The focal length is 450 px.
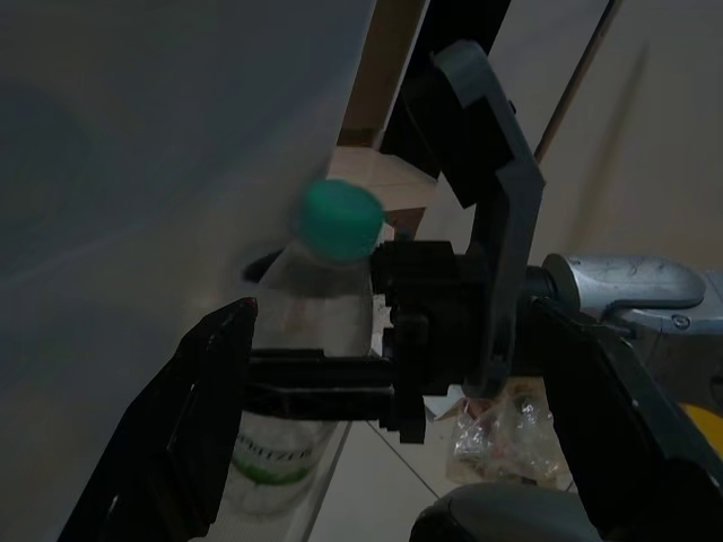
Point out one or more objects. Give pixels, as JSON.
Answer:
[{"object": "green-capped bottle", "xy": [313, 317]}]

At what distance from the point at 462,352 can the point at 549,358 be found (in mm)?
59

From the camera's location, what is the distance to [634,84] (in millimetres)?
739

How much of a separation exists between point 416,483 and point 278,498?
1.865 ft

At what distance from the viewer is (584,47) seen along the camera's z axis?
0.769m

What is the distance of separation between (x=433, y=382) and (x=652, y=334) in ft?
0.326

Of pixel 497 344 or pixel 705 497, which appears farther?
pixel 497 344

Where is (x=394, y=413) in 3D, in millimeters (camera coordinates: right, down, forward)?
(10, 47, 149)

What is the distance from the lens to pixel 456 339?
15.1 cm

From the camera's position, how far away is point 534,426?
31.78 inches

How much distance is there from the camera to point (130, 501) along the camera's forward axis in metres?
0.062

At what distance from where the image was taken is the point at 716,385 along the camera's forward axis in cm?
19.1

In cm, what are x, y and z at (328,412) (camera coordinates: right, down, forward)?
(-1.2, 4.7, 14.9)

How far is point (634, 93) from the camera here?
74.2 centimetres

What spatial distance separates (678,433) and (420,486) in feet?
2.313

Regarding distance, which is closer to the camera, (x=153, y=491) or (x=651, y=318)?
(x=153, y=491)

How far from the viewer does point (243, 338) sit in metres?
0.099

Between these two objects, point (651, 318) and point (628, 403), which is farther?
point (651, 318)
